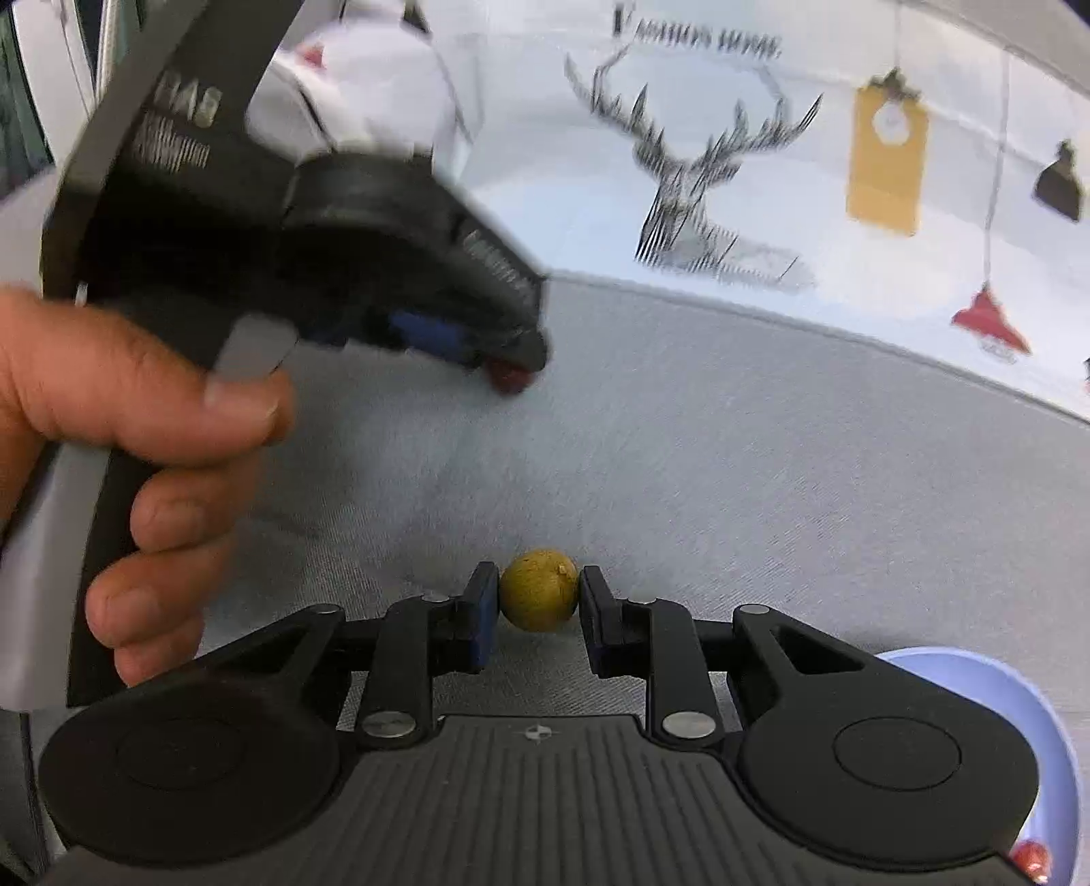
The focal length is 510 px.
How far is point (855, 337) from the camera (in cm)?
26.1
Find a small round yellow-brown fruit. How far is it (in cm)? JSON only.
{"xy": [539, 595], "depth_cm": 12.9}
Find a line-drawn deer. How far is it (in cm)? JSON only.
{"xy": [679, 238], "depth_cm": 32.4}
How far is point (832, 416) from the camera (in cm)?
22.7
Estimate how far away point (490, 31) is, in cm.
29.1
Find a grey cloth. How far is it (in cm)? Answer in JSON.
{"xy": [721, 456], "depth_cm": 22.0}
